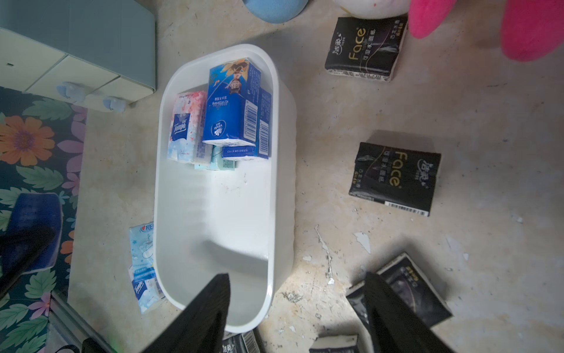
how far sideways is the black packet at (394, 178) from the tool tip
I need it in centimeters. Leave out the unit. Positive means right.
Answer:
8.3
Forward gap along the tool axis between gripper tips and the black packet at (394, 178) in centimeters? Leave out the unit.
Answer:
7.7
Per the end effector's camera, does it need to go up or down to point at the black packet at (394, 178)?
Answer:
up
